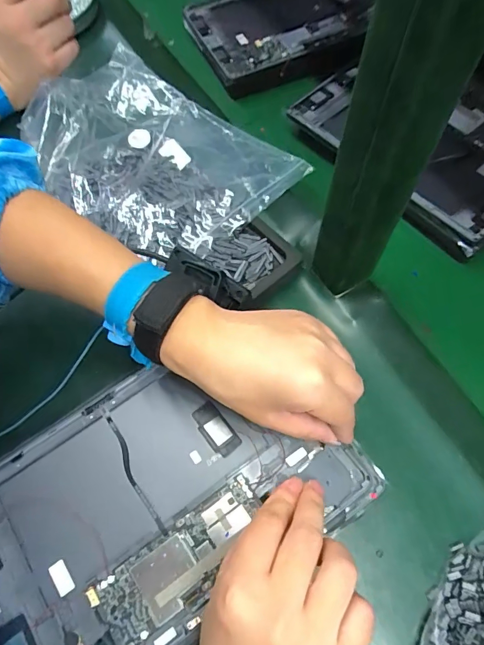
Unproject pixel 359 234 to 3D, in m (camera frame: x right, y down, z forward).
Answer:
(0.088, -0.063, 0.317)

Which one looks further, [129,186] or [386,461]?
[129,186]

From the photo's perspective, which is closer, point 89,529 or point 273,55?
point 89,529

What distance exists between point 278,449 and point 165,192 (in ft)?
0.905

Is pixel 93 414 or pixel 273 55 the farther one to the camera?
pixel 273 55

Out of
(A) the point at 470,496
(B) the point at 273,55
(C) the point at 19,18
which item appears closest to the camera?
(A) the point at 470,496

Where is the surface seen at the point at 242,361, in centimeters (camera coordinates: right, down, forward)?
(0.0, 2.5, 24.3)

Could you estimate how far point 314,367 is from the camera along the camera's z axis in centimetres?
23.4

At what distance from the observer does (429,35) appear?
0.196 m

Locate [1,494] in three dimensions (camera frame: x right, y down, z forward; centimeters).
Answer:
(-17.1, 12.4, 28.0)

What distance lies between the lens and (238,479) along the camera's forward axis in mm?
279

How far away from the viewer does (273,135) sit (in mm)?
509

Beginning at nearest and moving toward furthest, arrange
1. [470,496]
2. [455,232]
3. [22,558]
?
[22,558], [470,496], [455,232]

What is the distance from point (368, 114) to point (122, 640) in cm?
34.6

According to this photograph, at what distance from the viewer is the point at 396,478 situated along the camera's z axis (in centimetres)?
32.2

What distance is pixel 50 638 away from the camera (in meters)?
0.241

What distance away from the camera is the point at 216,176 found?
0.439 metres

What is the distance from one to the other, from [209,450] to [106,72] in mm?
468

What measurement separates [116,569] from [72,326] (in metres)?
0.226

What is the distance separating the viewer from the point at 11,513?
274mm

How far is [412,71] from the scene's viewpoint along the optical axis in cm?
21.1

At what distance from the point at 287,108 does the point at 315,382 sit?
0.382 meters

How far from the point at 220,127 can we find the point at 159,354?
33.8 cm
